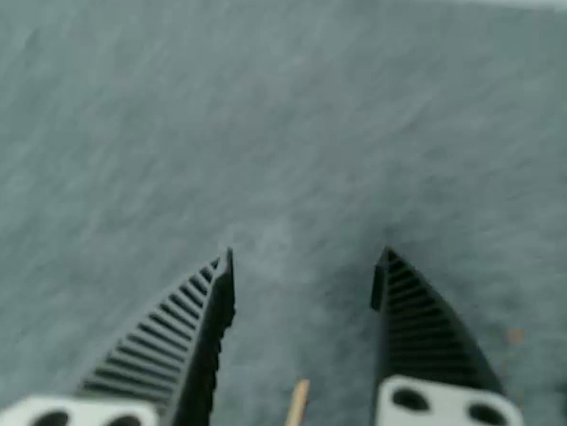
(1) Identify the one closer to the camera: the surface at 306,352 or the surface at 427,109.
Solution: the surface at 306,352
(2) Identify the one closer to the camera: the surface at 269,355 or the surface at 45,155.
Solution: the surface at 269,355
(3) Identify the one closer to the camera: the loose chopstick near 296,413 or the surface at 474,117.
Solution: the loose chopstick near 296,413
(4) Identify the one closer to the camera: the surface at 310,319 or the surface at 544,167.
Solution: the surface at 310,319
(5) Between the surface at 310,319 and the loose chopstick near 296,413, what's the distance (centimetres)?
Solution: 5.1 cm
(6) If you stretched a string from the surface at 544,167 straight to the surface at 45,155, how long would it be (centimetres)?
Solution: 33.7 cm
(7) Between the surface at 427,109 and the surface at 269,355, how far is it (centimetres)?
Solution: 19.9 cm
